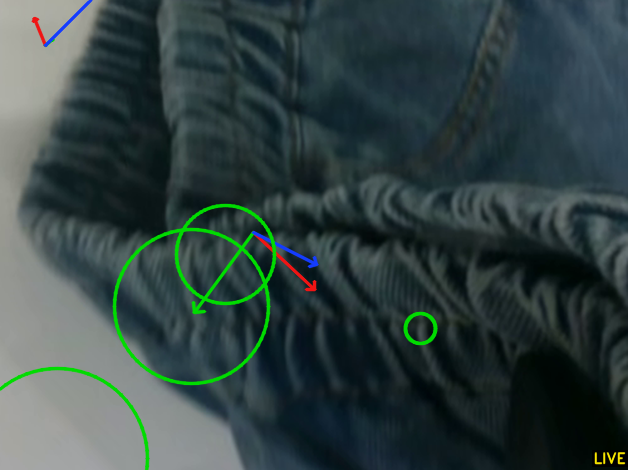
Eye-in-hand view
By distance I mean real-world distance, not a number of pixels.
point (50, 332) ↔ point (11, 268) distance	1.8cm
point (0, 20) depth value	19.2cm
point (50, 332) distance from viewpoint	19.1cm
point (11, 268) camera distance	18.8cm
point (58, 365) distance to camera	19.1cm
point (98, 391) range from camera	19.5cm
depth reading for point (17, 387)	18.5cm
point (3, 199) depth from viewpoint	18.9cm
